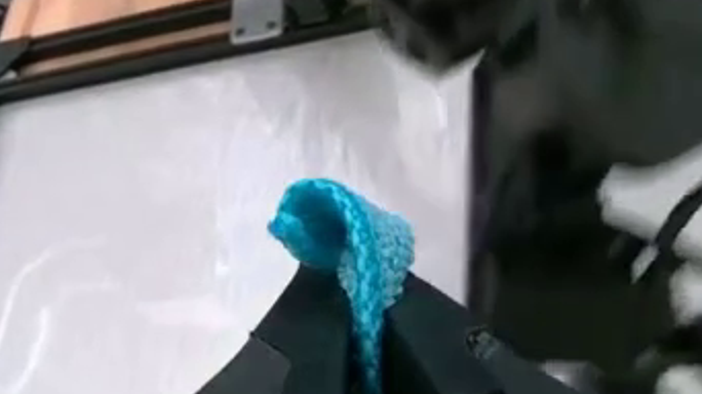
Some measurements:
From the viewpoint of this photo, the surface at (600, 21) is 0.214 m away.
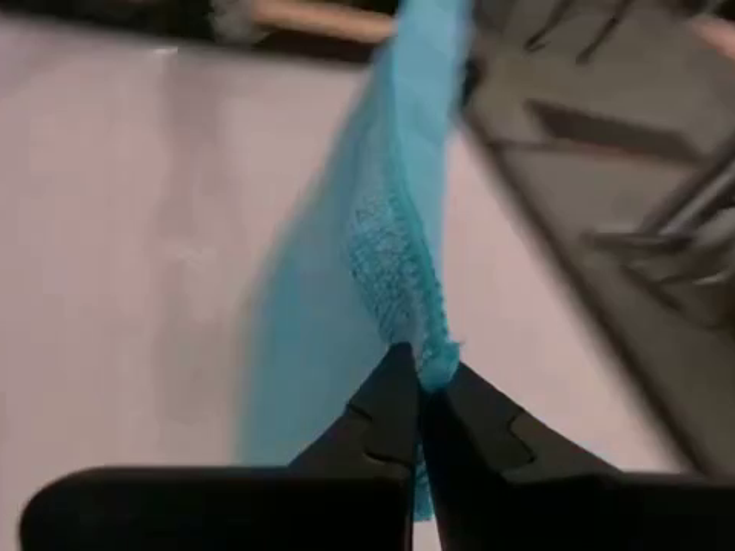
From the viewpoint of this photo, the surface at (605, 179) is 2.579 m away.
